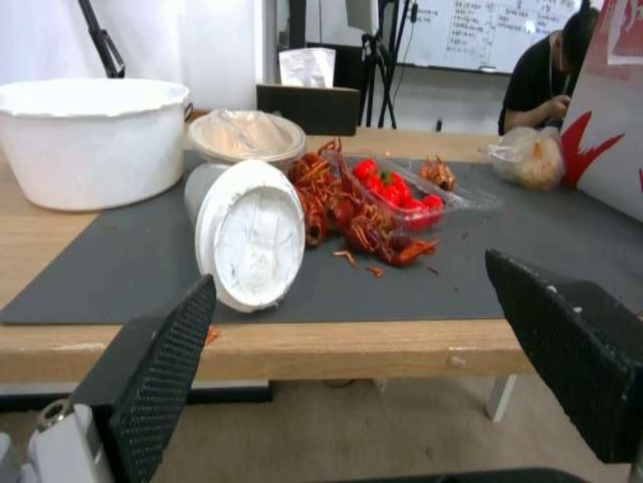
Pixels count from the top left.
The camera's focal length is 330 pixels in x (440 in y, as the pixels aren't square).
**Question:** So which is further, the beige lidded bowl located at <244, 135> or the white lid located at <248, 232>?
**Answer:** the beige lidded bowl

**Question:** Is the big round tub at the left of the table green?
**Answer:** No, it's white.

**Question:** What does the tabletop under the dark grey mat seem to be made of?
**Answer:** It seems to be made of light-coloured wood.

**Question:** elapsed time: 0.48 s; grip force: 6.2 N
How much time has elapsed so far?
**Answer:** 0.48 s

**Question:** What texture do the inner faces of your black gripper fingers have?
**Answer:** A fine, bumpy grid

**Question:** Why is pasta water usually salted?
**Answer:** To season the pasta as it cooks

